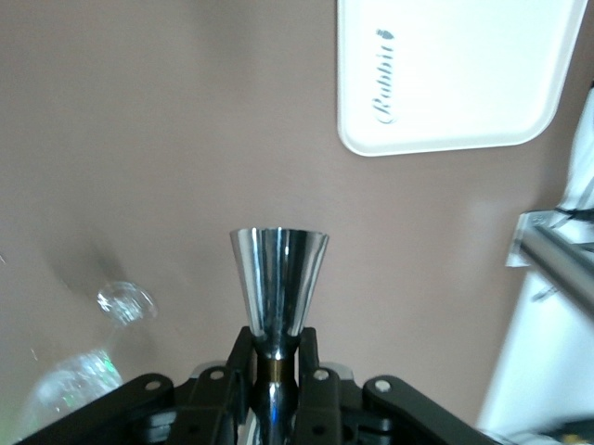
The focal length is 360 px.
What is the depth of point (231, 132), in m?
0.36
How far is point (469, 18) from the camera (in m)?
0.32
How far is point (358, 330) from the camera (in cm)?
51.7
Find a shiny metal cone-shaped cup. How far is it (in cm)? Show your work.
Pixel: (279, 260)
Edge pixels: (279, 228), (279, 359)
Size in the image = 359 - 228 = 131 px
Physical size ≈ 5.0 cm
Depth = focal length * physical size / size in the image = 360 * 5.0 / 131 = 13.7 cm
